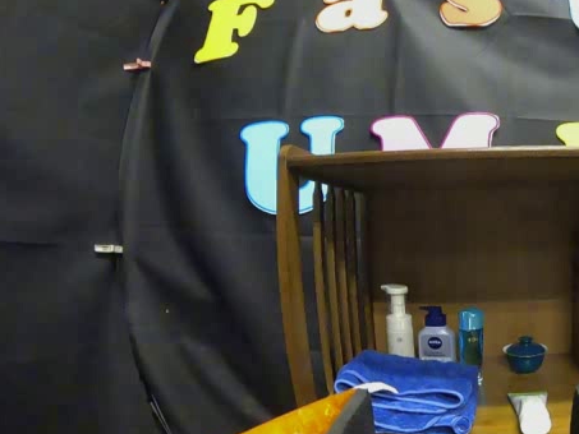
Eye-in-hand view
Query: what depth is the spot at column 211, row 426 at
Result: 49.7 inches.
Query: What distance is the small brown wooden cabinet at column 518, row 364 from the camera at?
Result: 22.2 inches.
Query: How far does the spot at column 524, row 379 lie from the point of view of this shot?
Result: 21.2 inches.
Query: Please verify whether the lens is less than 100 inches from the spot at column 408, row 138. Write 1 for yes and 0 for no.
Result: 1
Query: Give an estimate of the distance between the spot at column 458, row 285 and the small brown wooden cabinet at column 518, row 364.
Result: 8.1 inches.
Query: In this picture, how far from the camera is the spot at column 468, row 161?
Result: 16.7 inches.
